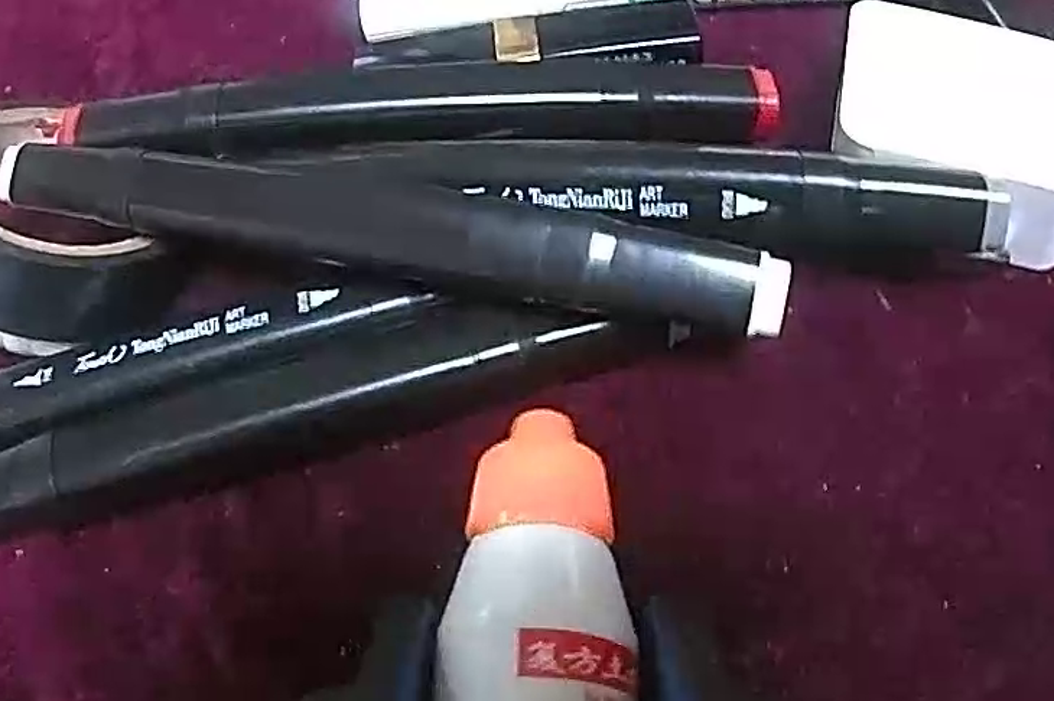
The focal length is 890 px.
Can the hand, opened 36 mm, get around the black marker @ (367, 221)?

yes

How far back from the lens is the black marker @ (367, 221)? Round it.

That's 5 in.

